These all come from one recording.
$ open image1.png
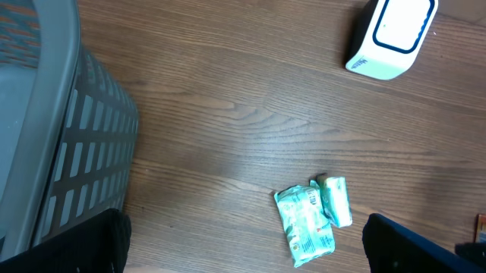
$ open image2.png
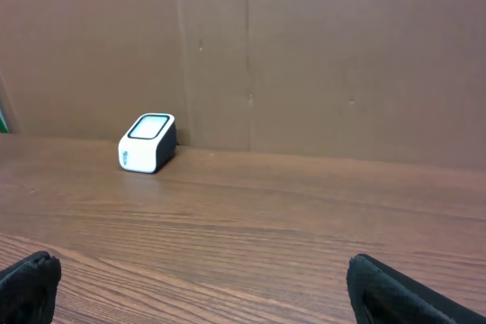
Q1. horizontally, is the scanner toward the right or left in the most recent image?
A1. Left

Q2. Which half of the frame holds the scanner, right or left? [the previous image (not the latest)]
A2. Right

